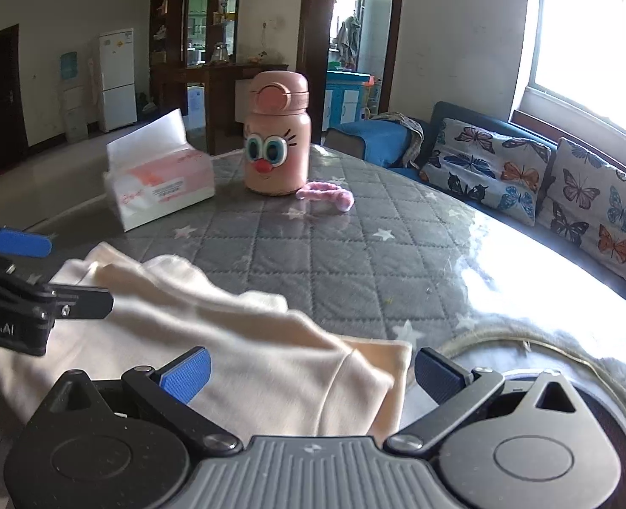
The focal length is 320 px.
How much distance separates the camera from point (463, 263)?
0.308 metres

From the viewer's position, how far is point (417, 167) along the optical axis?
4.915 feet

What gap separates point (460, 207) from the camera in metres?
0.423

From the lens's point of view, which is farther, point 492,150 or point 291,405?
point 492,150

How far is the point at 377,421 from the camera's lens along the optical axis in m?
0.153

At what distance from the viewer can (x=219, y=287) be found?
24.9 cm

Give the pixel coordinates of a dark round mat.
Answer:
[618,433]

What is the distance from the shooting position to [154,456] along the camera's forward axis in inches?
1.77

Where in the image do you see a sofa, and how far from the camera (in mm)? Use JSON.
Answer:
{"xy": [525, 162], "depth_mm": 1254}

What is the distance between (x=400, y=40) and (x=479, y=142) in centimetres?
88.2

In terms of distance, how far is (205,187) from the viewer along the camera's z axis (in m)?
0.358

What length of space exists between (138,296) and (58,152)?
459.7cm

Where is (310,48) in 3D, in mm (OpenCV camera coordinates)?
(-22, -1661, 2155)

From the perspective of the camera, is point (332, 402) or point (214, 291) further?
point (214, 291)

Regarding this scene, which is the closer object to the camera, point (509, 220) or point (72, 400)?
point (72, 400)

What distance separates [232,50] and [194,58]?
5.005 feet

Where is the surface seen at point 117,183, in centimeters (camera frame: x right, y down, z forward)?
(-20.3, -7.7, 27.9)

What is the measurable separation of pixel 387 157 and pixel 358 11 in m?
3.179

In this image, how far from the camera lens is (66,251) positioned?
269 mm
